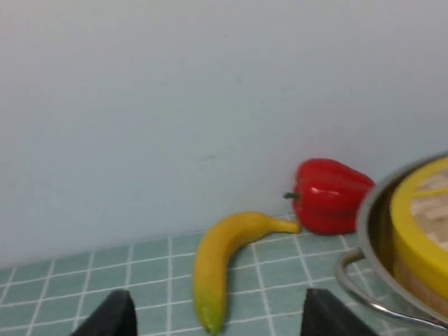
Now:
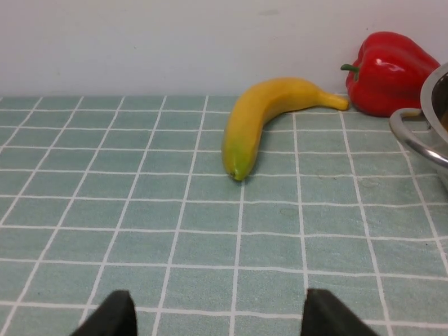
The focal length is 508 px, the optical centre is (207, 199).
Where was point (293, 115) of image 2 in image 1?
[253, 246]
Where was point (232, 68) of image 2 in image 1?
[189, 210]
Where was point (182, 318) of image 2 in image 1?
out of view
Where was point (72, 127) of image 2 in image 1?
[49, 296]
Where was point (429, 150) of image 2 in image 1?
[373, 304]
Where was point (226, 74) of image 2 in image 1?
[184, 215]
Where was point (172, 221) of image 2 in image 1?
out of view
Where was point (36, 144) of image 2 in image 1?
[17, 323]
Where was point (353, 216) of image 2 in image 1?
out of view
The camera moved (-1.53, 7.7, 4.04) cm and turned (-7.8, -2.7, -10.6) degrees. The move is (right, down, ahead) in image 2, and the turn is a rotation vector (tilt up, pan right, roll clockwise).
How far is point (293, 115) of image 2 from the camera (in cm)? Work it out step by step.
Match in image 1: (253, 246)
Lens distortion: small
Corrected for the turn = (253, 246) rotated by (7.8, 2.7, 10.6) degrees = (274, 187)
Parallax in y = 187 − 115 = 72 px
Pixels from centre = 187 − 199 = -12 px
Depth = (focal length × move down − pixels from centre × move ahead) ÷ parallax = (508 × 7.7 − (-12) × 4.04) ÷ 72 = (3911.6 − (-48.48)) ÷ 72 = 3960.08 ÷ 72 = 55.0 cm
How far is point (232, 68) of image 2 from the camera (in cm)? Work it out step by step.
Match in image 1: (189, 210)
Lens distortion: small
Corrected for the turn = (189, 210) rotated by (7.8, 2.7, 10.6) degrees = (217, 140)
Parallax in y = 140 − 68 = 72 px
Pixels from centre = 140 − 199 = -59 px
Depth = (focal length × move down − pixels from centre × move ahead) ÷ parallax = (508 × 7.7 − (-59) × 4.04) ÷ 72 = (3911.6 − (-238.36)) ÷ 72 = 4149.96 ÷ 72 = 57.6 cm
